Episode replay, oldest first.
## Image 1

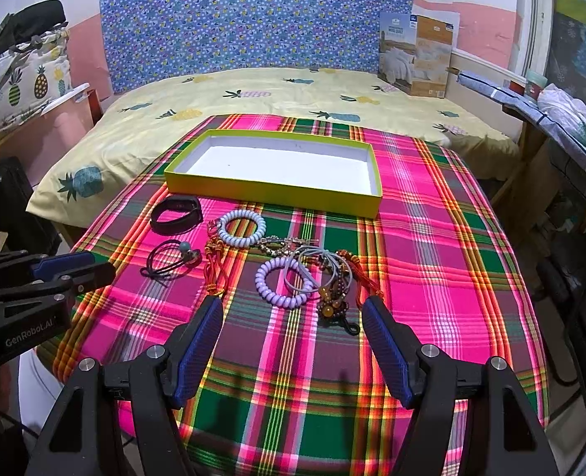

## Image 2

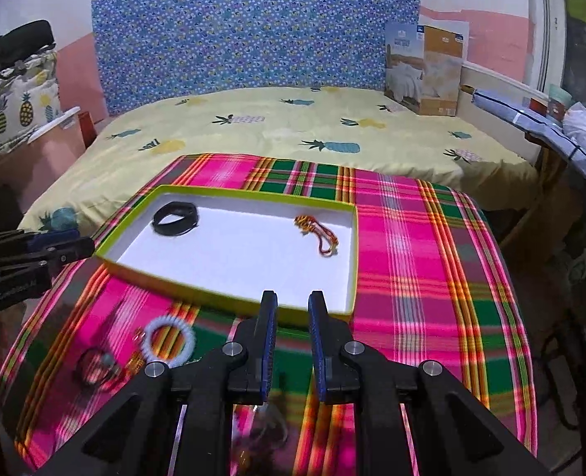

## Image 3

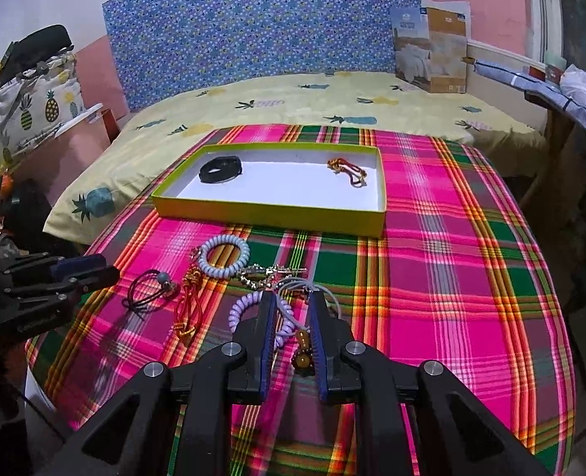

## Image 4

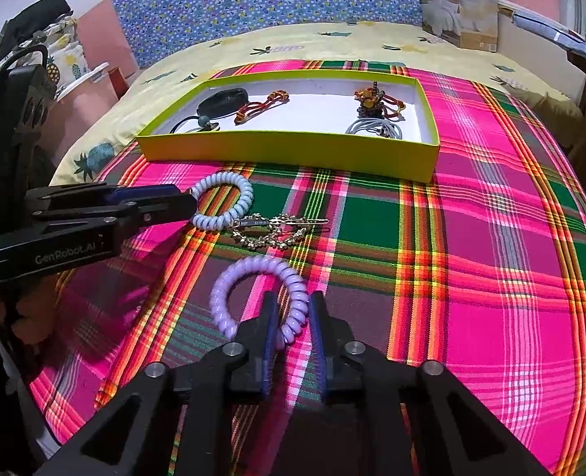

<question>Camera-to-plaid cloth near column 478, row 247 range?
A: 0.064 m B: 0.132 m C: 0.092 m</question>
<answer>B</answer>
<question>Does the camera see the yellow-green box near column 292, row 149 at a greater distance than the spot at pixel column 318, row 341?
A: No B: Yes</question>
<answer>B</answer>
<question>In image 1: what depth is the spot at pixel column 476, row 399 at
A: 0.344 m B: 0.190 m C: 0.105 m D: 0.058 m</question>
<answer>D</answer>
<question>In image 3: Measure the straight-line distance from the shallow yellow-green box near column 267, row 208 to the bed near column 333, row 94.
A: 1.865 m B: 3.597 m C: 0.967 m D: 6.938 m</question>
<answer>C</answer>
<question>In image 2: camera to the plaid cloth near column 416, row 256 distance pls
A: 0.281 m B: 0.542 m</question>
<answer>A</answer>
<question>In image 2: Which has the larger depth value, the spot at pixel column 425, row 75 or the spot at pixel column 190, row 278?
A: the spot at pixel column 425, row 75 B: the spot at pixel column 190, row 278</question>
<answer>A</answer>
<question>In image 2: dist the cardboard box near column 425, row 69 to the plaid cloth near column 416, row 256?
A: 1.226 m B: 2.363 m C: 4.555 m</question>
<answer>A</answer>
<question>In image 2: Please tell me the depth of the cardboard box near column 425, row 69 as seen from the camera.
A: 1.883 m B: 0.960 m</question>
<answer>B</answer>
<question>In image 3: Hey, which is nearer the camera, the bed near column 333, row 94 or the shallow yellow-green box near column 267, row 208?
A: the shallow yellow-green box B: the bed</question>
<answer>A</answer>
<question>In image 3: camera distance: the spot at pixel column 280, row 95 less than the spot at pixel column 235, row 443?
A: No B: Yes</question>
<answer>A</answer>
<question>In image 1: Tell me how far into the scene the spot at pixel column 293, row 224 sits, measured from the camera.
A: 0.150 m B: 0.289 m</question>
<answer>B</answer>
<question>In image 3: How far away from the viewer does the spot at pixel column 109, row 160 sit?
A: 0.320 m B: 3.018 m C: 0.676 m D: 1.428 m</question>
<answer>C</answer>
